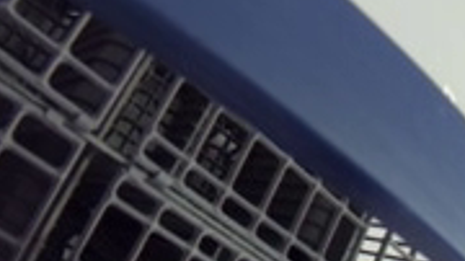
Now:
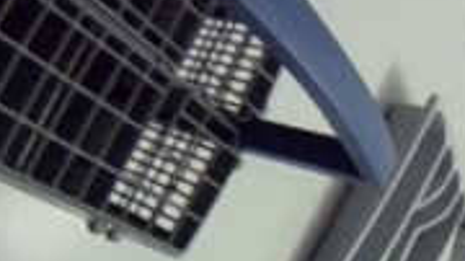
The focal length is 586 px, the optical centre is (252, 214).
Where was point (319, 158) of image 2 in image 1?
out of view
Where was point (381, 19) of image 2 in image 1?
out of view
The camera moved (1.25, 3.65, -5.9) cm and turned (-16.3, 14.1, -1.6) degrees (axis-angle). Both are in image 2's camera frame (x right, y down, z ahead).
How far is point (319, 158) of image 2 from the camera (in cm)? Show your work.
Match in image 1: out of view, so can't triangulate
Depth by eye: about 26.9 cm
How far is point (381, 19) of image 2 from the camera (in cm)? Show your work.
Match in image 1: out of view, so can't triangulate
Depth by eye: about 61.0 cm
